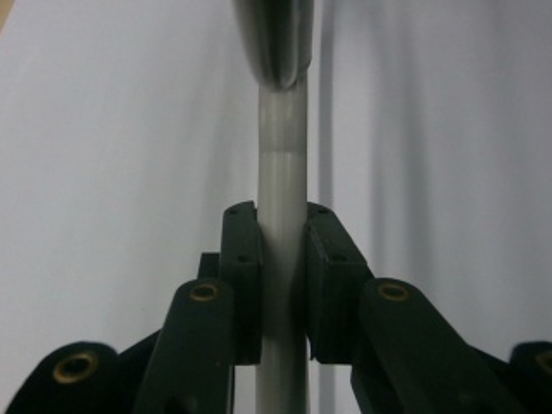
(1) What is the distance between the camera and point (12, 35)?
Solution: 374 mm
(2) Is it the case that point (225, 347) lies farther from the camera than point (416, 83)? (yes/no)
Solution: No
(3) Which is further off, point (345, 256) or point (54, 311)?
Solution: Point (54, 311)
